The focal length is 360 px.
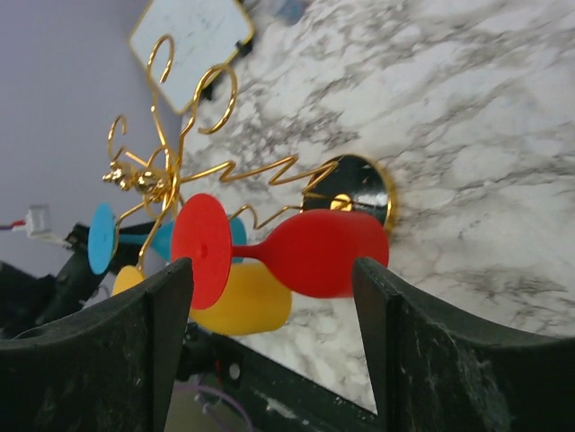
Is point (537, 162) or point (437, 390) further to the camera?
point (537, 162)

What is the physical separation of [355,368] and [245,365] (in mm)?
242

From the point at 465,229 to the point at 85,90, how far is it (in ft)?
2.65

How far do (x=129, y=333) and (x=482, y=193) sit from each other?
1.337 ft

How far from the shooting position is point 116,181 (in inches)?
11.42

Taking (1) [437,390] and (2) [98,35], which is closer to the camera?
(1) [437,390]

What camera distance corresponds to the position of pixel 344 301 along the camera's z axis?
51.4 centimetres

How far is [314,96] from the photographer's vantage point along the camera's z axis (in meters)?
0.59

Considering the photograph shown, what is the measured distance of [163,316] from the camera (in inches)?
4.26

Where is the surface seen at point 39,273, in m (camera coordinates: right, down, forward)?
(-0.525, 0.117, 0.737)

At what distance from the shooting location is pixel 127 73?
83.6 centimetres

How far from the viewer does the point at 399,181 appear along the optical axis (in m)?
0.47

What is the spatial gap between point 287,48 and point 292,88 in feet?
0.28

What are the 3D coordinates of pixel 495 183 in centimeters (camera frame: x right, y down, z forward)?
(22.8, -3.8, 38.8)

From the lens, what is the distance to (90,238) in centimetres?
39.2

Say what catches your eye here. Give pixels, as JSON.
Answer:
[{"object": "red glass", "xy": [323, 253]}, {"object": "wine glass rack", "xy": [145, 180]}]

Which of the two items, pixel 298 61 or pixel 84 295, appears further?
pixel 298 61

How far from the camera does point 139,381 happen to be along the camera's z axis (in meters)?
0.09
